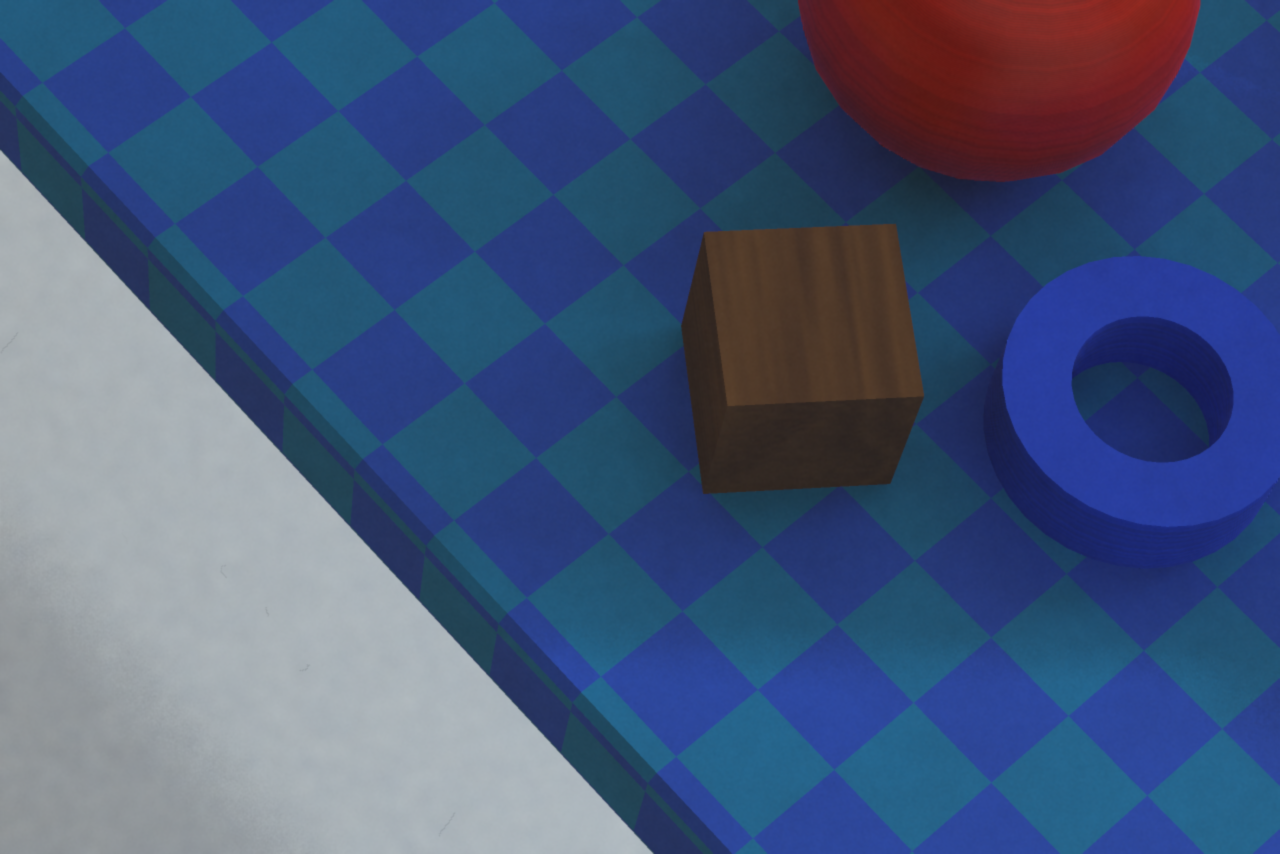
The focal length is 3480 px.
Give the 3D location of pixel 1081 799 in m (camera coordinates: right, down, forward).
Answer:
(0.083, 0.070, 0.654)

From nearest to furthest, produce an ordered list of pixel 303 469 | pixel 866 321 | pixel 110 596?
pixel 866 321 → pixel 303 469 → pixel 110 596

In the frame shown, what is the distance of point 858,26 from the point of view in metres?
0.67

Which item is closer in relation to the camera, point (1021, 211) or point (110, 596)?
point (1021, 211)

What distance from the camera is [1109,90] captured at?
667mm

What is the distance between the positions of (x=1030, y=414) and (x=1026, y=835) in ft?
0.27

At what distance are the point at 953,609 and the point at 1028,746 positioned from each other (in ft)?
0.10

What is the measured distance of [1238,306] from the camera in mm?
685

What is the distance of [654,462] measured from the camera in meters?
0.68

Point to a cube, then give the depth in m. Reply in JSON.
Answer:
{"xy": [800, 358], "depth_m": 0.648}

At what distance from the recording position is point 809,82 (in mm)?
721

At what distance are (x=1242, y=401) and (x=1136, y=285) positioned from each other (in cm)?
3.1

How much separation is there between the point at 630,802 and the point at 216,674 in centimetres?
83.0

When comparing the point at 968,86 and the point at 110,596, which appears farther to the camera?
the point at 110,596

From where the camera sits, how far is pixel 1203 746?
26.07 inches

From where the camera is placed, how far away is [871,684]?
2.167 feet

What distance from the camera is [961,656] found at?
2.183 ft

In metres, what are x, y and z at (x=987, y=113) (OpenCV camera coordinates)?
(0.066, -0.060, 0.666)
